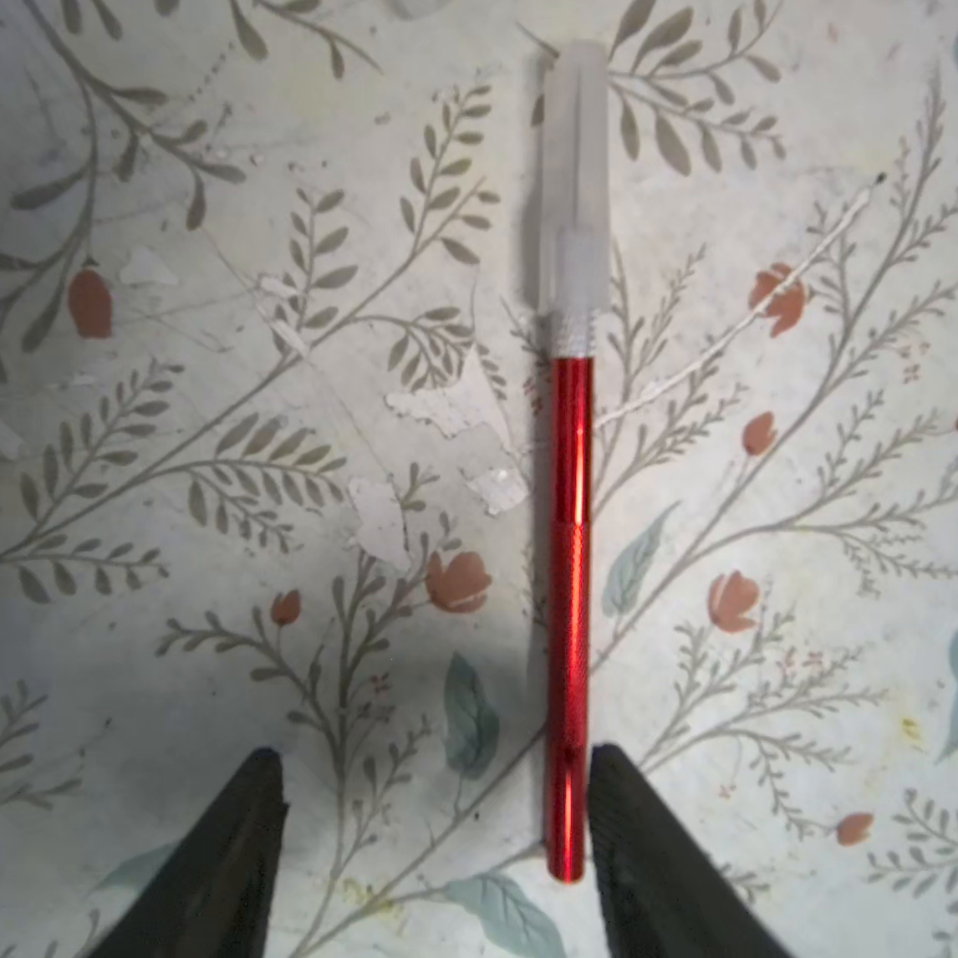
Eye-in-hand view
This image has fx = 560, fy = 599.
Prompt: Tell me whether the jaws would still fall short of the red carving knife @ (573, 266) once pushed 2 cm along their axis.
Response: yes

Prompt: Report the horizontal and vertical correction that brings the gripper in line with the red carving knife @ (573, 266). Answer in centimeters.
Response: 2.5 cm to the right and 7.2 cm up should do it.

